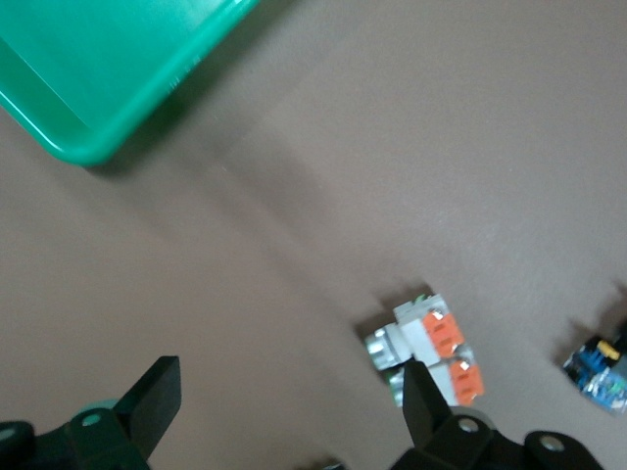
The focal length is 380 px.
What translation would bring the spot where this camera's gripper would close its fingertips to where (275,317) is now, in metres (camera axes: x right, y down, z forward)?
(-0.021, -0.003, 0.123)

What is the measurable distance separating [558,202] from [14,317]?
1.349 feet

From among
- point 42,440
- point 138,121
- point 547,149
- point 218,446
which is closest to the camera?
point 42,440

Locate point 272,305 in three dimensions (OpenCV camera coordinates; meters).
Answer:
(-0.033, 0.050, 0.285)

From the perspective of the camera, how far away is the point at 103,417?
0.350 ft

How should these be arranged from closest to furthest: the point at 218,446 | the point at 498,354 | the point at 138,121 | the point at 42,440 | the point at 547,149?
the point at 42,440, the point at 138,121, the point at 547,149, the point at 498,354, the point at 218,446

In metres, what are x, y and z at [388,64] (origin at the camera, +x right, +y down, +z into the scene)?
(0.045, -0.111, 0.239)

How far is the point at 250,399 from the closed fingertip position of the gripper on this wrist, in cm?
16.1

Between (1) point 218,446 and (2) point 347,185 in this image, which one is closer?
(2) point 347,185

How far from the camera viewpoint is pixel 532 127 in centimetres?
24.7

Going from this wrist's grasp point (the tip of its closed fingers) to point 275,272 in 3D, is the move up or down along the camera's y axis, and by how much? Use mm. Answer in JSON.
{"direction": "up", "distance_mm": 38}

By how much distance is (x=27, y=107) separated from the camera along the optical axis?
0.764 ft

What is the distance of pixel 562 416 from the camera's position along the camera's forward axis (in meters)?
0.300

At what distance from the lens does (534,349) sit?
0.942 feet

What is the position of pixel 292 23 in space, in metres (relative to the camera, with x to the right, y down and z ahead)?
(-0.015, -0.133, 0.234)

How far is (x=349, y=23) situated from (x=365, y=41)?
15 mm

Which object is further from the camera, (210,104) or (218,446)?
(218,446)

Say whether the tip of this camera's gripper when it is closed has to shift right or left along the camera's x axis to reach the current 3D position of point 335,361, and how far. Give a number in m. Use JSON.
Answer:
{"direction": "right", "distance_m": 0.025}

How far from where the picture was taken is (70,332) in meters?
0.294

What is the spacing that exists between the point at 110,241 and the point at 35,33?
0.140 m

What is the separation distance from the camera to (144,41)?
0.782ft

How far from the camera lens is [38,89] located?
0.795 ft

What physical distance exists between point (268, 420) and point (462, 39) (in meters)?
0.311

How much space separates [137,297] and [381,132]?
21.4 cm

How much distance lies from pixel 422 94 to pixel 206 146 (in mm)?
146

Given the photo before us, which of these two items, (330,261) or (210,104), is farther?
(330,261)

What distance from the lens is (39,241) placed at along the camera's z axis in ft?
0.904
